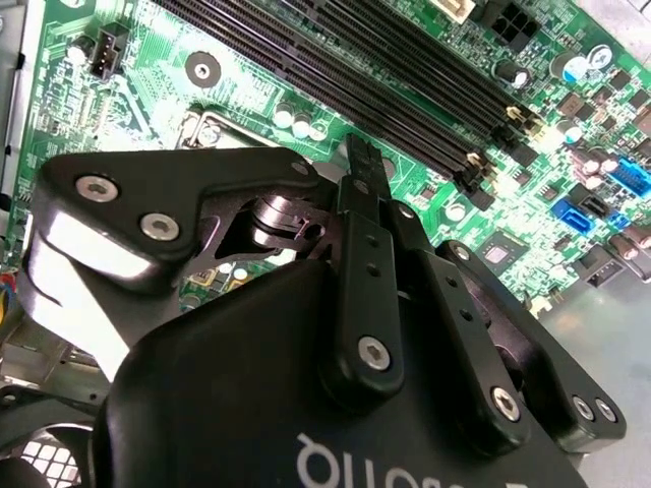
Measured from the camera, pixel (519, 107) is 5.6 inches away.
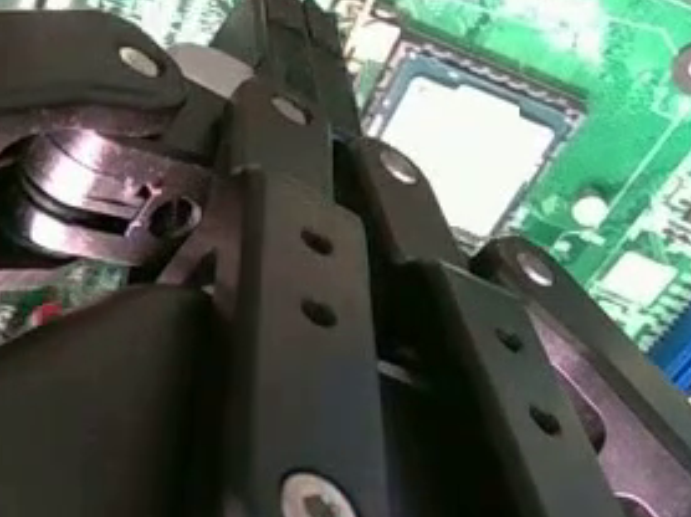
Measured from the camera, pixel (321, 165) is 4.9 inches away.
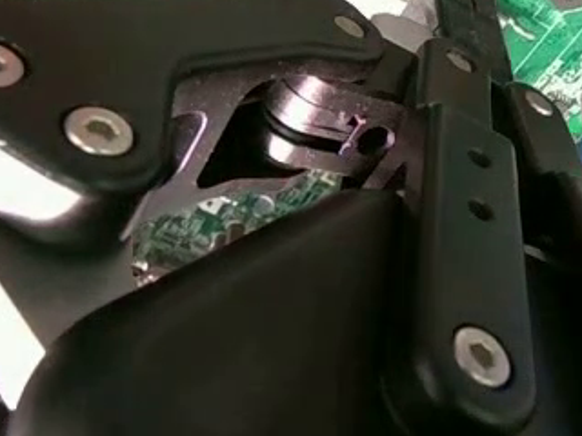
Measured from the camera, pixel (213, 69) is 3.8 inches away.
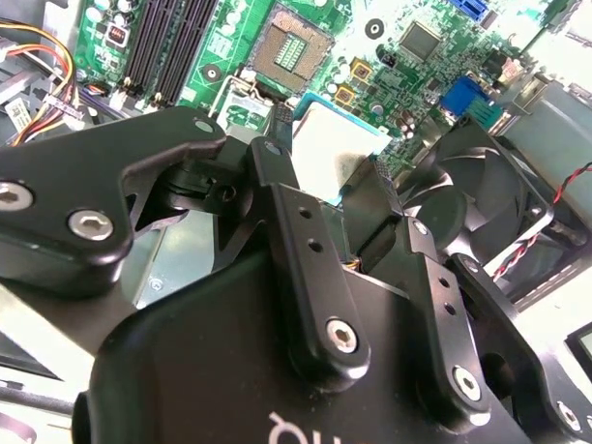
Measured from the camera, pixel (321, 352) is 2.4 inches away.
